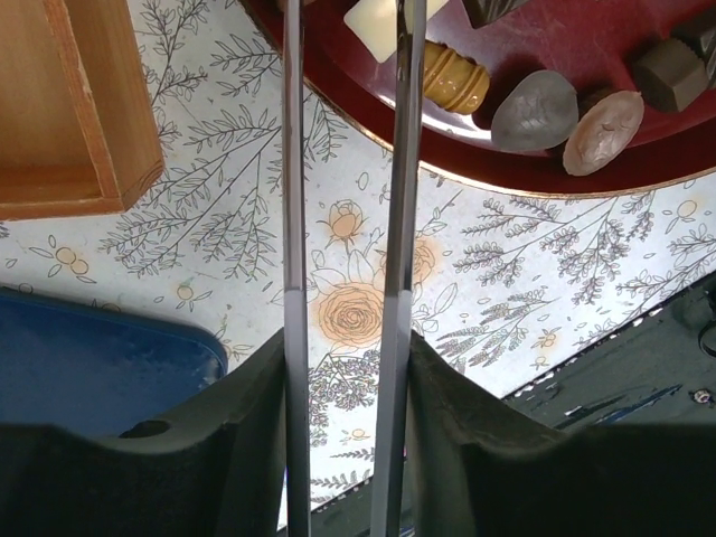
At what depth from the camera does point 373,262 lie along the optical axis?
24.1 centimetres

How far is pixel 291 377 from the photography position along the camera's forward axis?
0.12 metres

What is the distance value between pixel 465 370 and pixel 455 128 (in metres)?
0.14

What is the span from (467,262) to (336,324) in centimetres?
7.6

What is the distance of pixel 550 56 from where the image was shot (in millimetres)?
191

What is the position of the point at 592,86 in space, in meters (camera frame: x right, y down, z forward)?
(0.096, -0.075, 0.198)

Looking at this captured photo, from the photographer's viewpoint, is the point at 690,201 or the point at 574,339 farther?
the point at 574,339

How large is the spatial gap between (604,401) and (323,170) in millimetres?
225

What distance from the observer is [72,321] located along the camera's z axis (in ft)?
0.81

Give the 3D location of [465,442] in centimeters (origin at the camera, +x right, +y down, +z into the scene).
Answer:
(1.4, 2.3, 6.2)

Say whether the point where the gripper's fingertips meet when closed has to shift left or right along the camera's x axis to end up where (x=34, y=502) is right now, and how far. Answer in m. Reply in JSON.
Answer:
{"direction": "left", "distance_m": 0.020}

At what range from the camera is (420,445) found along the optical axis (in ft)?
0.33

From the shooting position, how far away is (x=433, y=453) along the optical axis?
0.09m

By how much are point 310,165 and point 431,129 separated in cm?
5.5

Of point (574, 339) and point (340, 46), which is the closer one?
point (340, 46)

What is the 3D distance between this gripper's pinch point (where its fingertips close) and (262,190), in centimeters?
9.9

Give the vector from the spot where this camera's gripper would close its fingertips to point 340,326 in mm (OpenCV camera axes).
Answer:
(-7, 11, 111)

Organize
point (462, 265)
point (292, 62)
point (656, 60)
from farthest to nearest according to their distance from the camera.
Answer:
1. point (462, 265)
2. point (656, 60)
3. point (292, 62)

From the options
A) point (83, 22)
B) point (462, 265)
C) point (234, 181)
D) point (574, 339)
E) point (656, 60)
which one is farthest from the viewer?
point (574, 339)

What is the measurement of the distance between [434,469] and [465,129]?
6.00 inches

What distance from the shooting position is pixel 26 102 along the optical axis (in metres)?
0.19

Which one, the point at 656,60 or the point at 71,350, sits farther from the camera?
the point at 71,350

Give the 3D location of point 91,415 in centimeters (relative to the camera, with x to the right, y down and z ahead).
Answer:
(-15.8, 8.7, 28.1)

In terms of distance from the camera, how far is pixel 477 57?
0.19m

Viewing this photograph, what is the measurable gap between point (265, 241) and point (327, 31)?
0.10 m

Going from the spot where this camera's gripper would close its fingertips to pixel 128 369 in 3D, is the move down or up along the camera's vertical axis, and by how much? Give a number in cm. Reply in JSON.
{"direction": "down", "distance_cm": 3.6}

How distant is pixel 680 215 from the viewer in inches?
9.28
